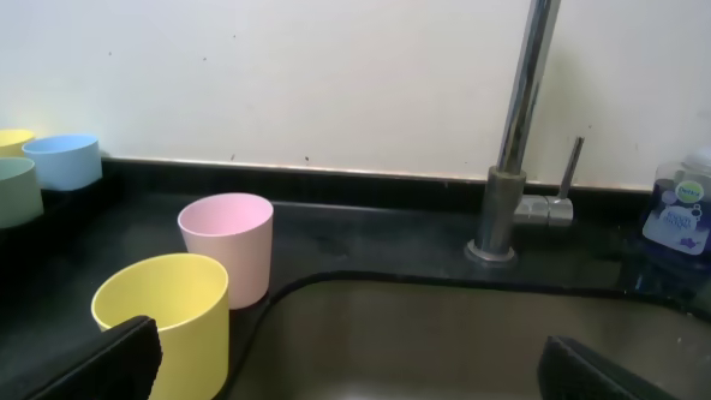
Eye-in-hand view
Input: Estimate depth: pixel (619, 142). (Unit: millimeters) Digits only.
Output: 498
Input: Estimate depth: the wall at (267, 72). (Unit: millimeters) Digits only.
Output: 482
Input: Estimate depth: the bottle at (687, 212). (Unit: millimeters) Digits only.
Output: 436
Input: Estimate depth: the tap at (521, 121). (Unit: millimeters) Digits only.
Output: 382
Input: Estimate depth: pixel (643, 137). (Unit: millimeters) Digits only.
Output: 494
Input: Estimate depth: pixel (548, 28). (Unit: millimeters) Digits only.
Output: 354
